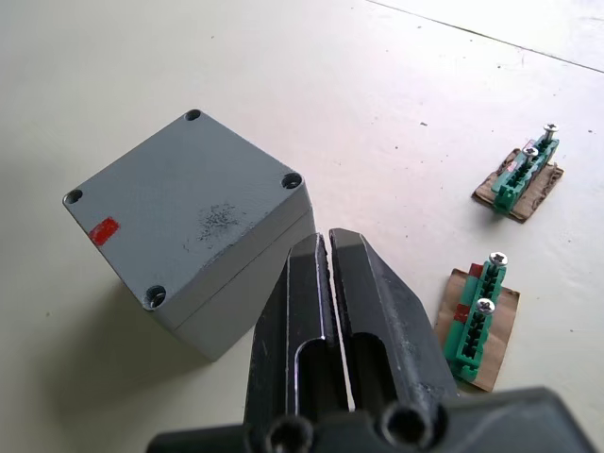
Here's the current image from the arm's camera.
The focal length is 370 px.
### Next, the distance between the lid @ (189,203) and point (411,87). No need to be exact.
Around 7 inches

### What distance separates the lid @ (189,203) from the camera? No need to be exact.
Around 5 inches

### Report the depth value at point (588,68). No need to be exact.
Around 9 inches

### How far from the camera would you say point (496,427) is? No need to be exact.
Around 2 inches

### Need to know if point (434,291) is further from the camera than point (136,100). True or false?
False

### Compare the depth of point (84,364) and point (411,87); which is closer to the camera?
Point (84,364)

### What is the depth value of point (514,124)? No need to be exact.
Around 8 inches

